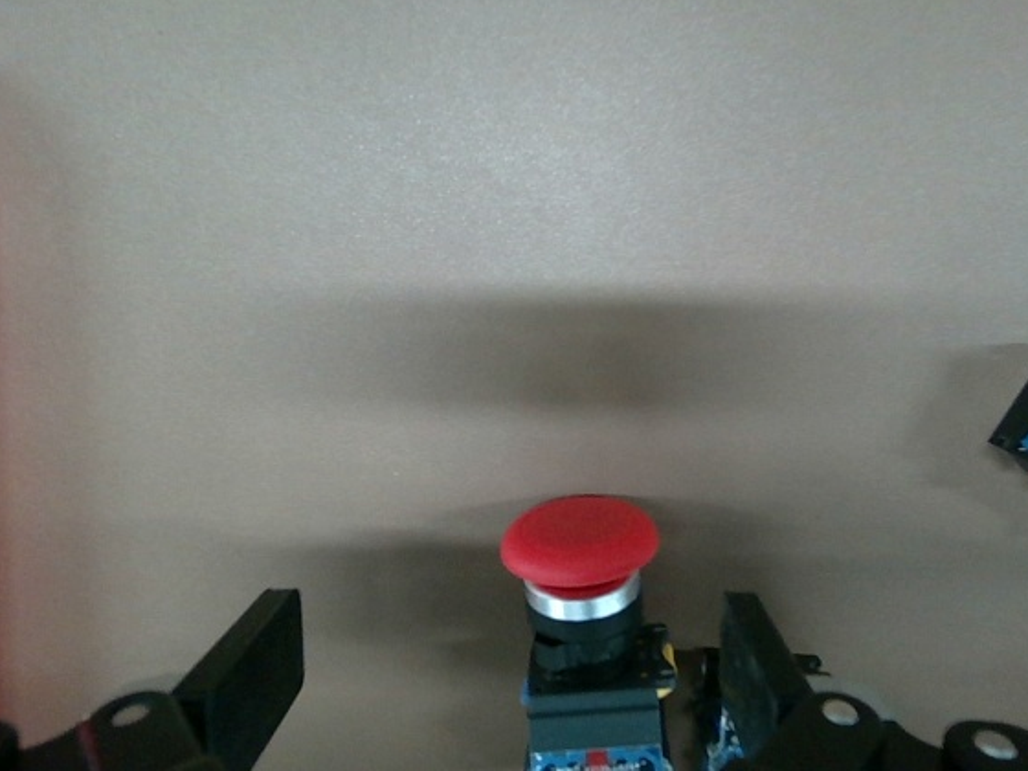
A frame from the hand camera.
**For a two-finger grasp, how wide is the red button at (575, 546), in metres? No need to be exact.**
0.04 m

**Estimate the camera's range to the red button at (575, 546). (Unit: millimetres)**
169 mm

